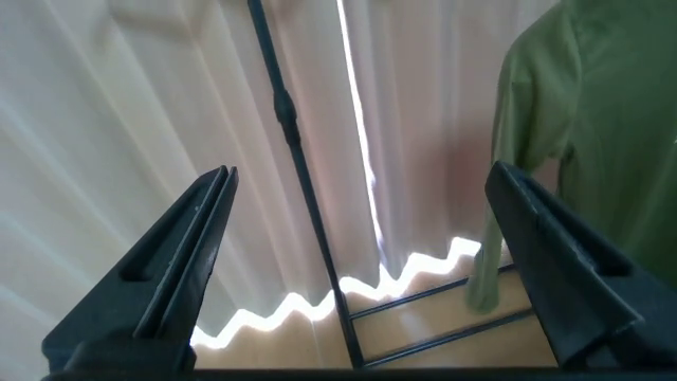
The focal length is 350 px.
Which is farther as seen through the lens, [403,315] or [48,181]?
[403,315]

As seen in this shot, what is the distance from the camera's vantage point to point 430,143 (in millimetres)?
923

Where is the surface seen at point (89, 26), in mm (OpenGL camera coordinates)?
(-411, 274, -582)

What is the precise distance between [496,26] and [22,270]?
1287 millimetres

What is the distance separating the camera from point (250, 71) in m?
0.699

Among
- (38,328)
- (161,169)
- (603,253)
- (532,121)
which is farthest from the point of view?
(38,328)

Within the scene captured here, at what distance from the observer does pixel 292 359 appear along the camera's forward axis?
109.7 centimetres

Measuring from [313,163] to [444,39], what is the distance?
16.65 inches

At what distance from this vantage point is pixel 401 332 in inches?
42.78

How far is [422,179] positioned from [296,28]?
0.529 m

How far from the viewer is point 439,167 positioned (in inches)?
38.76

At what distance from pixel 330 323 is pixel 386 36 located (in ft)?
2.890

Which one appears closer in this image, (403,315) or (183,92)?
(183,92)

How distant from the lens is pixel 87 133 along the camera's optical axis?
2.302 feet

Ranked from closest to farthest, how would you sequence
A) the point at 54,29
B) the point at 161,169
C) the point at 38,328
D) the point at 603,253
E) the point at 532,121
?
the point at 603,253, the point at 532,121, the point at 54,29, the point at 161,169, the point at 38,328

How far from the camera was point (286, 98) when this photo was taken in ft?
1.830

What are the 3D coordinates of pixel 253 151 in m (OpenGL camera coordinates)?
(-0.190, 0.091, -0.814)

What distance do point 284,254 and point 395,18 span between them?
0.717m

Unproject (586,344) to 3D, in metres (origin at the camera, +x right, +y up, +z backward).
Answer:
(0.072, -0.044, -0.099)

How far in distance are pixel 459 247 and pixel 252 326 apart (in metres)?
0.766

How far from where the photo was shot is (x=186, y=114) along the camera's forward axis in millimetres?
708

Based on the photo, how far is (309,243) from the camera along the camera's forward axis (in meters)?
1.040

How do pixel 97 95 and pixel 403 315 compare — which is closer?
pixel 97 95
